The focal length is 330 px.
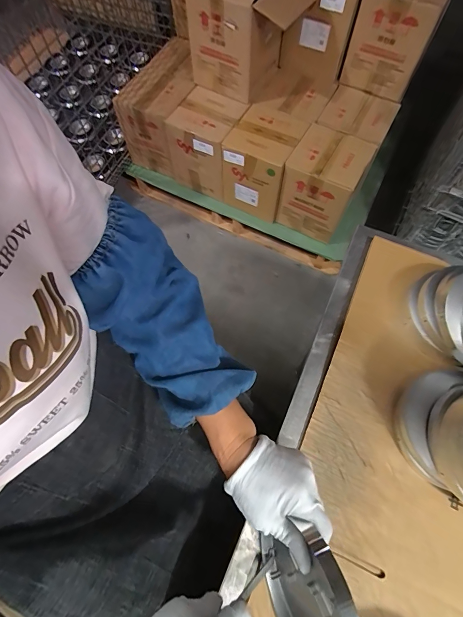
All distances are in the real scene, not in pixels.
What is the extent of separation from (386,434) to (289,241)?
90.9 centimetres

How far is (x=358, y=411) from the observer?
42.1 cm

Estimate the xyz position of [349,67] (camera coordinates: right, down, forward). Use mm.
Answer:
(389, -794, 1089)

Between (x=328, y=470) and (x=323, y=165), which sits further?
(x=323, y=165)

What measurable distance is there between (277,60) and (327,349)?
1.11 meters

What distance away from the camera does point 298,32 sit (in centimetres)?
107.4

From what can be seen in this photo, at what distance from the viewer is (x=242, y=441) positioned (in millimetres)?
334

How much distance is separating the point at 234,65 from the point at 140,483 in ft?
3.76

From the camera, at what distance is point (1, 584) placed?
13.75 inches

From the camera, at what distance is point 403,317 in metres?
0.45

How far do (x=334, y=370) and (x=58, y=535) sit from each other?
37.4 cm

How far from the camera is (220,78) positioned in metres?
1.07

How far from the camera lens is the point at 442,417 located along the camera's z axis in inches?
15.33

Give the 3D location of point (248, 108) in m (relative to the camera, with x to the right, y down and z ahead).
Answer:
(0.058, -0.670, 1.108)

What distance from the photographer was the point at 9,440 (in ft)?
0.78

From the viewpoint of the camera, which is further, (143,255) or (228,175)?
(228,175)

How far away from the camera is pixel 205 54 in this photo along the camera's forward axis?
1033 millimetres

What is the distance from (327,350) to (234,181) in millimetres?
850

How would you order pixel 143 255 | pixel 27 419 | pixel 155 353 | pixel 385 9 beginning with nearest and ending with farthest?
pixel 27 419, pixel 143 255, pixel 155 353, pixel 385 9

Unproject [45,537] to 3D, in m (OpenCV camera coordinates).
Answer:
(-0.199, 0.246, 0.355)

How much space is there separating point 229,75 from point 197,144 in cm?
22.9

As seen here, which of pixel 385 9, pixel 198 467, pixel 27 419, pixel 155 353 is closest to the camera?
pixel 27 419

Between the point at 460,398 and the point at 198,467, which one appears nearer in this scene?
the point at 460,398
